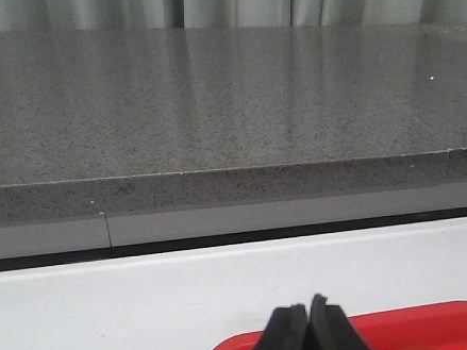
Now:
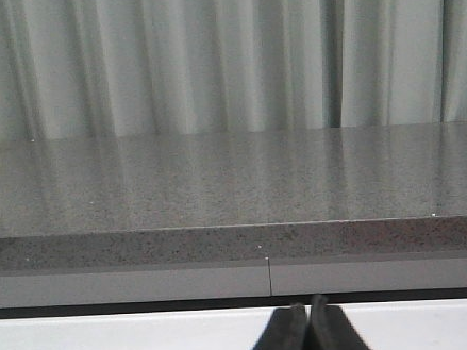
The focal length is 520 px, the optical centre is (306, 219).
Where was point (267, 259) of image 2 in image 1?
[102, 213]
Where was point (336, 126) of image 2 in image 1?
[179, 25]
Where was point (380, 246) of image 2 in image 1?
[222, 195]
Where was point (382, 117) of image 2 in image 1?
[229, 18]
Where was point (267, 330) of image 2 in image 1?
on the gripper
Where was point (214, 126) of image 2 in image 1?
[32, 22]
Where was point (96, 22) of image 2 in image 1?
out of view
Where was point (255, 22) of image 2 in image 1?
out of view
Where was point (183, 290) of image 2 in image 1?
[8, 249]
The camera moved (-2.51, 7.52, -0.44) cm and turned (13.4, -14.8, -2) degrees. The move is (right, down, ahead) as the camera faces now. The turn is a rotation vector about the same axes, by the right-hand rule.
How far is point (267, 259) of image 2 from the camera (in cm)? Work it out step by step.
Match in image 1: (102, 213)
Lens distortion: small
With the camera's turn undone = (102, 213) rotated by (-13.4, 14.8, 2) degrees = (242, 329)
Parallax in y = 329 − 259 = 70 px
Pixels from centre = 329 − 219 = 110 px
Depth = (focal length × move down − pixels from centre × move ahead) ÷ parallax = (520 × 7.52 − 110 × (-0.44)) ÷ 70 = (3910.4 − (-48.4)) ÷ 70 = 3958.8 ÷ 70 = 56.6 cm
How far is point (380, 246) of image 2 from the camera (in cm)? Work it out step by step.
Match in image 1: (222, 195)
Lens distortion: small
With the camera's turn undone = (222, 195) rotated by (-13.4, 14.8, 2) degrees = (356, 318)
Parallax in y = 318 − 246 = 72 px
Pixels from centre = 318 − 219 = 99 px
Depth = (focal length × move down − pixels from centre × move ahead) ÷ parallax = (520 × 7.52 − 99 × (-0.44)) ÷ 72 = (3910.4 − (-43.56)) ÷ 72 = 3953.96 ÷ 72 = 54.9 cm
